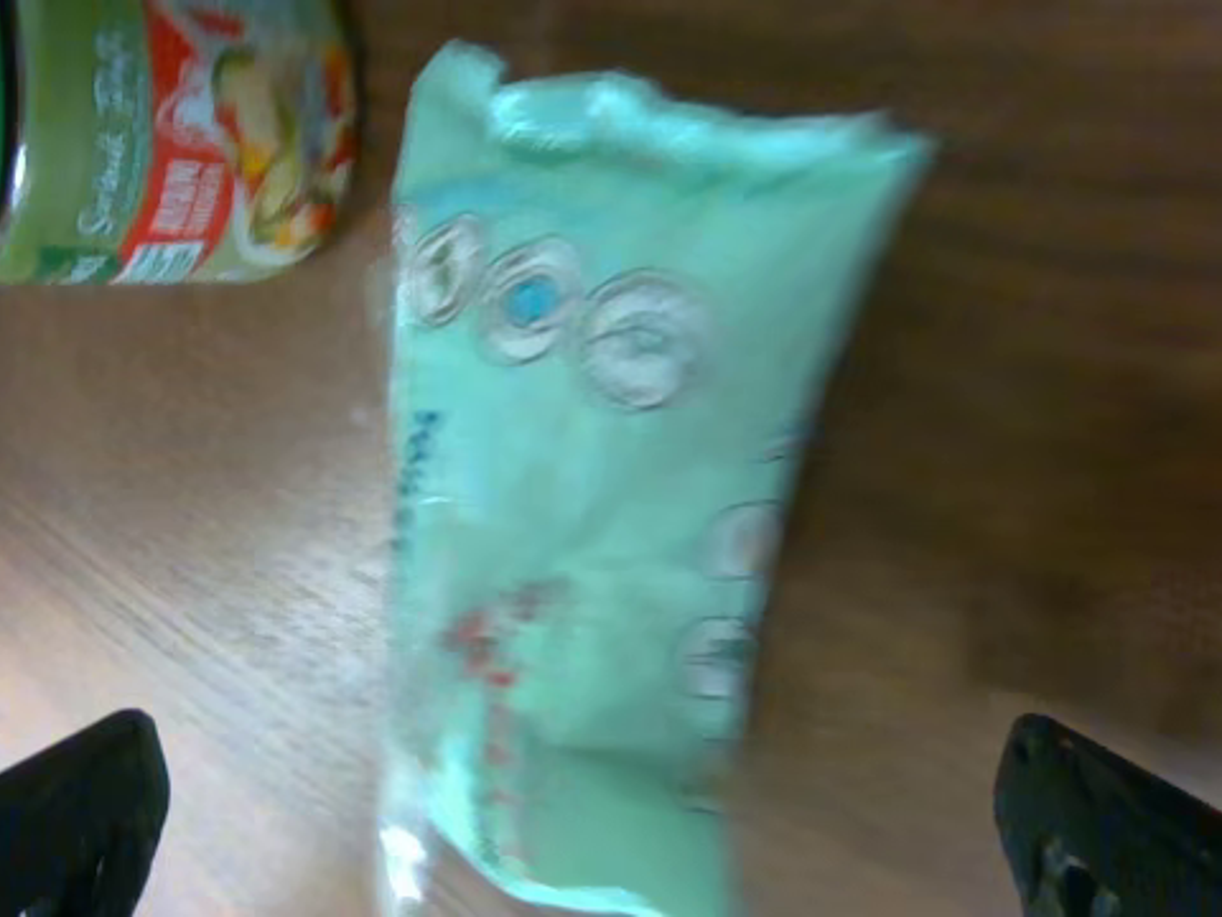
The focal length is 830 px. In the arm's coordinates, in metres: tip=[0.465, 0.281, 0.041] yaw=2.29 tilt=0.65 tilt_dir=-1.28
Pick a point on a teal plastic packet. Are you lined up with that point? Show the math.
Teal plastic packet: at (640, 233)
Spot straight below the gripper: (660, 691)
Error right in the picture: about 0.000 m
Error up in the picture: about 0.060 m
Picture right, in the arm's axes = (cos(yaw), sin(yaw)) = (cos(2.29), sin(2.29)) = (-0.659, 0.752)
Picture up, in the arm's axes = (-sin(yaw), cos(yaw)) = (-0.752, -0.659)
Move = error right * picture right + error up * picture up = 0.000 * (-0.659, 0.752) + 0.060 * (-0.752, -0.659) = (-0.045, -0.040) m
Target = tip + move = (0.465, 0.281) + (-0.045, -0.040) = (0.420, 0.241) m
Length of the move = sqrt((-0.045)^2 + (-0.040)^2) = 0.060 m
Lined up (within 0.02 m)? 0.060 >= 0.02, so no
